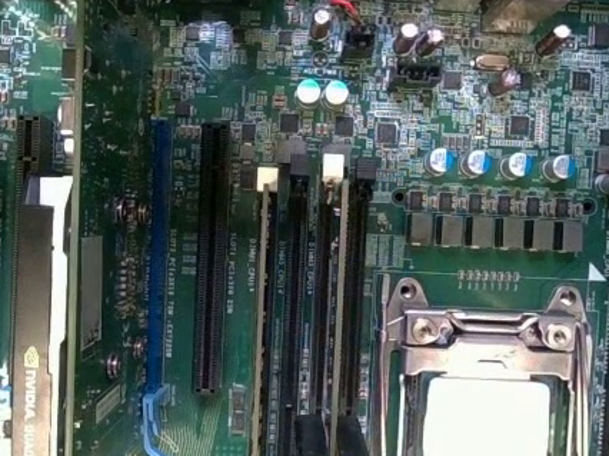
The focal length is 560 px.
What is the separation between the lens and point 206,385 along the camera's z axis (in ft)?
0.618

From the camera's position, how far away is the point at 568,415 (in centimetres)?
19.3

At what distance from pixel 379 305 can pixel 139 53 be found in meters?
0.111

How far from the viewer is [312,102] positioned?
18.9cm

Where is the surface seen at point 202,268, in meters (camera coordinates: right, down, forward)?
(-0.035, 0.014, 0.192)

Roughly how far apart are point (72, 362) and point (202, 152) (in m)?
0.090

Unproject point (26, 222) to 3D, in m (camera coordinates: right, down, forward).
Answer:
(-0.062, -0.001, 0.123)

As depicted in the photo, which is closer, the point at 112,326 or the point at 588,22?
the point at 112,326

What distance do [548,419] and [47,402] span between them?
0.160 meters

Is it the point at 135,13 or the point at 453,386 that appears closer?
the point at 135,13

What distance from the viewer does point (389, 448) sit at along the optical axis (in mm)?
191

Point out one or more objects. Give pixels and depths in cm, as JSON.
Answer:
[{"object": "ram", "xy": [332, 299], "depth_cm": 19.0}, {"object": "expansion card", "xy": [40, 385], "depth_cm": 12.1}, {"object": "motherboard", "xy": [501, 70], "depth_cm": 19.9}]

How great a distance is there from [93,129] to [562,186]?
15.5cm

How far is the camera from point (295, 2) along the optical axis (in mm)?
197

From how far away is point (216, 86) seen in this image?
0.195 meters

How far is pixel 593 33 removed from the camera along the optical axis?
201 mm

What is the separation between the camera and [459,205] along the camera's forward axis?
0.647 ft
